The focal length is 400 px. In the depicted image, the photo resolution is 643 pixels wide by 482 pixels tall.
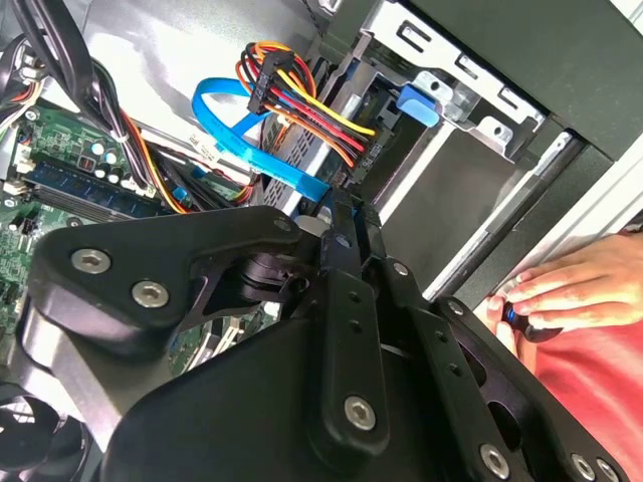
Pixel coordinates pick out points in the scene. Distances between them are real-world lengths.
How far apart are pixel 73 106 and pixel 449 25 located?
25.7 cm

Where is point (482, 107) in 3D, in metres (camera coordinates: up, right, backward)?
(0.052, 0.066, -0.159)

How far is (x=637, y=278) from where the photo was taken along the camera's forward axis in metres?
0.385

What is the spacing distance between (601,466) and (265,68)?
151 mm

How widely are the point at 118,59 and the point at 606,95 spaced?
283 mm

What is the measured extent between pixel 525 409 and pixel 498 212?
0.345ft

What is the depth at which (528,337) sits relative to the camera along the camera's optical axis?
427 mm

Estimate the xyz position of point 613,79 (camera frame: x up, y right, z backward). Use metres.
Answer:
(0.059, 0.108, -0.145)

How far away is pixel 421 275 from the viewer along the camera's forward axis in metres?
0.212

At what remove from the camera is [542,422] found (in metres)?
0.088

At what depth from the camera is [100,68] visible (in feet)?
0.697

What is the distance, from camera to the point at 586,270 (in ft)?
1.317

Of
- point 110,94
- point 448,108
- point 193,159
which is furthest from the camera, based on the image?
point 193,159

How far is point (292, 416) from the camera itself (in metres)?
0.068

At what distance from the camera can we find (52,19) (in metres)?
0.148

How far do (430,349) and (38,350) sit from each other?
79 mm

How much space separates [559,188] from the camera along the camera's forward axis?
16.8 cm

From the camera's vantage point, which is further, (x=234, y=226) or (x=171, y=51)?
(x=171, y=51)

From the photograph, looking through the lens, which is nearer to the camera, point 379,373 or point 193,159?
point 379,373

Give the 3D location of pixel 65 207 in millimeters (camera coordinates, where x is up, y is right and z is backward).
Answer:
(23, -190, -295)

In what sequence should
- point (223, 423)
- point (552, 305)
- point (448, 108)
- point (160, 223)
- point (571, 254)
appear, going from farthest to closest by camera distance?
1. point (571, 254)
2. point (552, 305)
3. point (448, 108)
4. point (160, 223)
5. point (223, 423)

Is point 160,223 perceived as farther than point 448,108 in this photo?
No

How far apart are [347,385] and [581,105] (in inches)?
5.69
